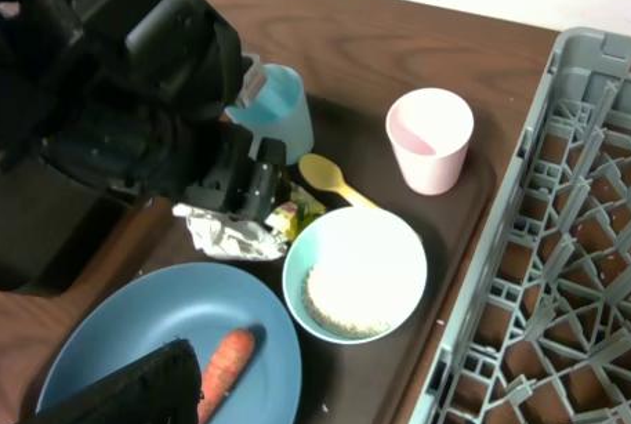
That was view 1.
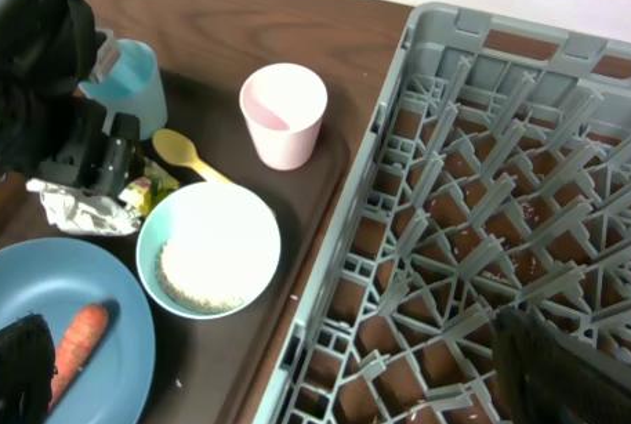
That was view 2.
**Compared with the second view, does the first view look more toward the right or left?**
left

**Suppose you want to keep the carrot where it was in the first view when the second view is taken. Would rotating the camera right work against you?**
yes

